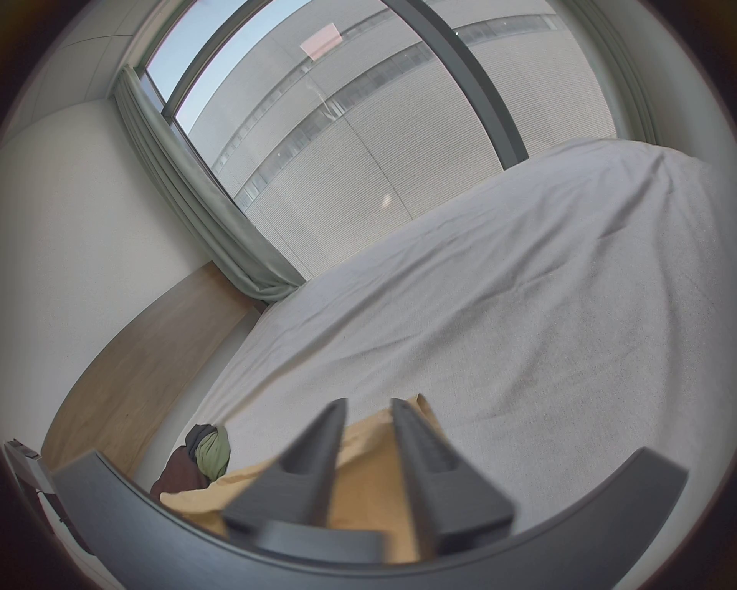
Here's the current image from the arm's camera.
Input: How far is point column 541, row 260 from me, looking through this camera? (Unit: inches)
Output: ~9.0 inches
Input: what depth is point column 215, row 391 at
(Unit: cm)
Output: ~63.0 centimeters
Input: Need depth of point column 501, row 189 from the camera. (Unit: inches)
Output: ~20.5 inches
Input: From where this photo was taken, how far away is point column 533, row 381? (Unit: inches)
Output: ~5.5 inches
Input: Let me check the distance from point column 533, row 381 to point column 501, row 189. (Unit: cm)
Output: ~63.1 centimeters
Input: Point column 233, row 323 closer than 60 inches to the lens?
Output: yes
